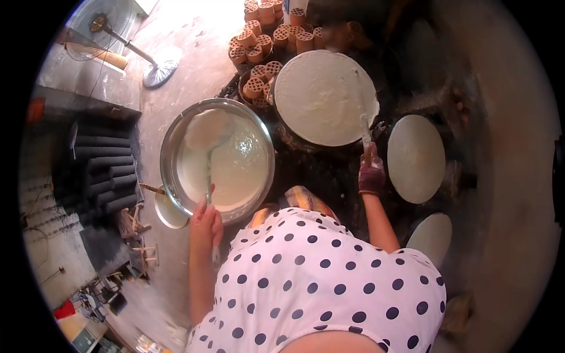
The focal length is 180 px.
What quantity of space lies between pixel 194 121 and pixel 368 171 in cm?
45.5

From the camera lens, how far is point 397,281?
0.185 meters

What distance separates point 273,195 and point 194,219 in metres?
1.128

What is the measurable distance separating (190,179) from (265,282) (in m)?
0.777

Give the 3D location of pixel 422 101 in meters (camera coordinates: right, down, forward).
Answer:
(0.711, -0.433, 0.724)

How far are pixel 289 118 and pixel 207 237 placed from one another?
17.32 inches

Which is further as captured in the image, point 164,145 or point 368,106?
point 164,145

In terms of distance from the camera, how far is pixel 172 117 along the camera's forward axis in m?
1.274

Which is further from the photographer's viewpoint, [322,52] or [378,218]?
[322,52]

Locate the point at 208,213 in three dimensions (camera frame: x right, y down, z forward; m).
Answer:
(-0.173, 0.066, 0.338)

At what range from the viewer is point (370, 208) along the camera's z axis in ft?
1.566

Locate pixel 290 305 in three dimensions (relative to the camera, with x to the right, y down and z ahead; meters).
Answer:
(-0.003, 0.173, 0.207)

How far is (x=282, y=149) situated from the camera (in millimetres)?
1387

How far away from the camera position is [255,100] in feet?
3.075

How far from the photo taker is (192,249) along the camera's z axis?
31.9cm

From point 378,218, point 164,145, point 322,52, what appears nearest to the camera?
point 378,218

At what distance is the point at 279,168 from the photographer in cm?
140.4

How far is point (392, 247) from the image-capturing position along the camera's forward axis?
0.403 metres

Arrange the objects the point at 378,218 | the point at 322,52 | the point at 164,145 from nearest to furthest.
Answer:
the point at 378,218, the point at 322,52, the point at 164,145

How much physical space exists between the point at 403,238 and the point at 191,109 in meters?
1.103

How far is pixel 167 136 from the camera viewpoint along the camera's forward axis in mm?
654

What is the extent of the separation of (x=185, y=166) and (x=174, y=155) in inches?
4.06
